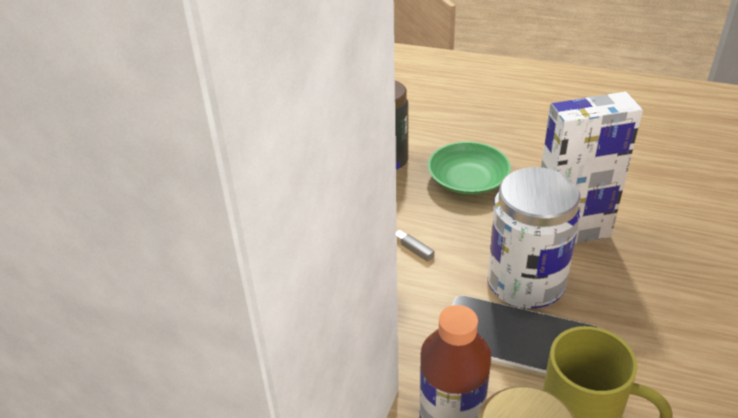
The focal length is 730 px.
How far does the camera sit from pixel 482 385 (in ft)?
1.919

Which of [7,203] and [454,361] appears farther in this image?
[454,361]

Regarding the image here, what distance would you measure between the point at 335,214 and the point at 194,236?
0.111 metres

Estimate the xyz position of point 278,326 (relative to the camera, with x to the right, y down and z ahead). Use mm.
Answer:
(-47, 61, 378)

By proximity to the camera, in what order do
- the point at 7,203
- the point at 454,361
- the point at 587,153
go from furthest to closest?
the point at 587,153 → the point at 454,361 → the point at 7,203

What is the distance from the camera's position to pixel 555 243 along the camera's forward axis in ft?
2.260

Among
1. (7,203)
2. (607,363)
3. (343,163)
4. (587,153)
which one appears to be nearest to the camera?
(7,203)

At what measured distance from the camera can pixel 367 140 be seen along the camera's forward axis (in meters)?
0.444

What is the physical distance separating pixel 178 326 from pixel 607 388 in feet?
1.394

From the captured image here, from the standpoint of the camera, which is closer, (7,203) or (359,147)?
(7,203)

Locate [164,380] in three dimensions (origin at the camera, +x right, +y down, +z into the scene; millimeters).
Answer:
(-119, 101, 426)

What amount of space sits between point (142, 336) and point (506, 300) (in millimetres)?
440

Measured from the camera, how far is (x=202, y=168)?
29.5cm

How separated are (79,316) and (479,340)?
0.999 feet

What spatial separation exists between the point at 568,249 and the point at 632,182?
249 millimetres

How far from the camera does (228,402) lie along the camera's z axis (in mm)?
413

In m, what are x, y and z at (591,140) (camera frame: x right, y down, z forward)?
(0.223, -0.069, 0.731)

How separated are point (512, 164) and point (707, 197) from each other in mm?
237

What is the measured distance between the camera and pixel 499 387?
2.235 ft

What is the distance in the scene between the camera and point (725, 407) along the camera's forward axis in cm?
65.7

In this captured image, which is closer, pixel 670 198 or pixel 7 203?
pixel 7 203

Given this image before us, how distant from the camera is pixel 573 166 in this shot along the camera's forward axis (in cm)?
74.8

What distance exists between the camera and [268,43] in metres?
0.301
